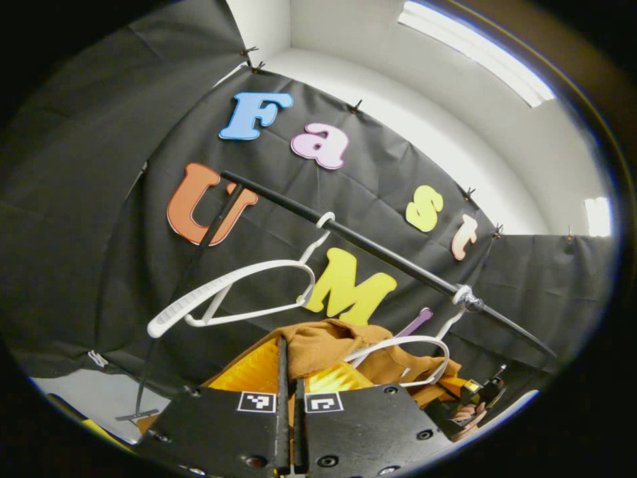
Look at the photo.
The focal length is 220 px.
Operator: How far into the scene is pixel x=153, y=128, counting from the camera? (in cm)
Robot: 49
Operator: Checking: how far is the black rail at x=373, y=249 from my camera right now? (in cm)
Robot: 27
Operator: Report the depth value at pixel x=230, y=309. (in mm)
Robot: 648
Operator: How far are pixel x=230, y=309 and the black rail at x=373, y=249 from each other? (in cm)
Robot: 59
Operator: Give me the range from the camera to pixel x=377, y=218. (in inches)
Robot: 31
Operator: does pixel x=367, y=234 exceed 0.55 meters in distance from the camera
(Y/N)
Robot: Y
